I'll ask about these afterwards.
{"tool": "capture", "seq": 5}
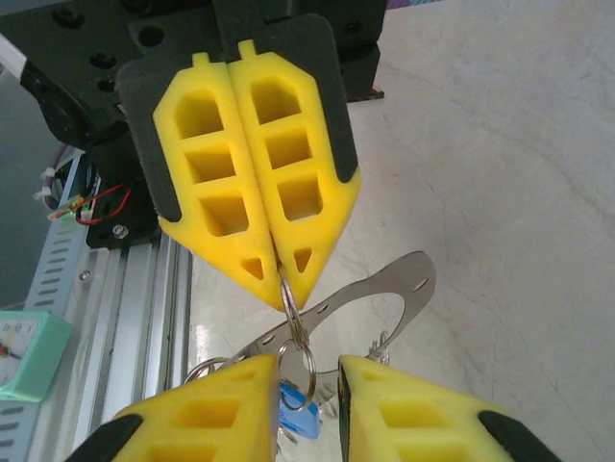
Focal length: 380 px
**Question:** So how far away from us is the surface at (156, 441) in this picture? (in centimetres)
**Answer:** 5.7 cm

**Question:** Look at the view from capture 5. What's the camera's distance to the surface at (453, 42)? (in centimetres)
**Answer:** 48.9 cm

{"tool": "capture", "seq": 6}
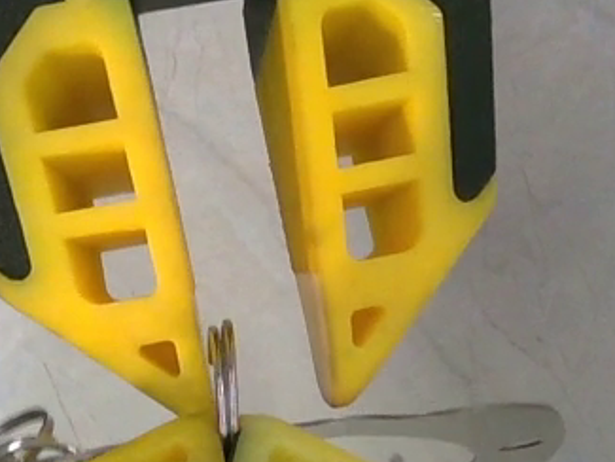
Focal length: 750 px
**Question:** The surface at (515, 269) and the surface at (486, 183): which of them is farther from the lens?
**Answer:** The surface at (515, 269)

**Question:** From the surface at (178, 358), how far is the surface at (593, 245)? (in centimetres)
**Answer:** 28.5 cm

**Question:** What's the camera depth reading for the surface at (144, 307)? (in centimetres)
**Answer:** 9.8 cm

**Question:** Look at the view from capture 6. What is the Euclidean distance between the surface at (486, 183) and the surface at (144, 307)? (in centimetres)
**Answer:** 4.9 cm

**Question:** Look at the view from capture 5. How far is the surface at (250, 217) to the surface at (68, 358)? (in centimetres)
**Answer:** 28.9 cm

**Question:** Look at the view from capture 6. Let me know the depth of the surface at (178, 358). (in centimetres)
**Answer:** 10.0 cm

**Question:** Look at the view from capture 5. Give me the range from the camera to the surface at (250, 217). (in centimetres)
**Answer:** 9.0 cm

